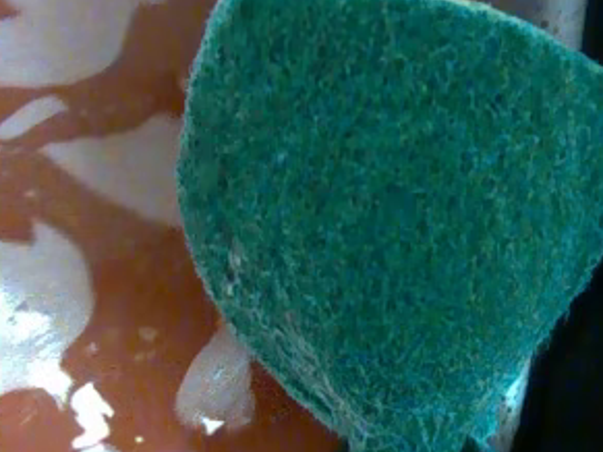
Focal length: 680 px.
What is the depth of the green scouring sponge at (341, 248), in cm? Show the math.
True span ≈ 5.2 cm
Edge pixels: (181, 151), (527, 360)
Apparent span = √((527 − 181)² + (360 − 151)²) = 404 px
Distance from the camera = focal length × true span ÷ apparent span = 680 × 5.2 ÷ 404 = 8.8 cm
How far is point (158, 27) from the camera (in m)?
0.11
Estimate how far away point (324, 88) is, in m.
0.08
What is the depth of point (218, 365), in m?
0.12
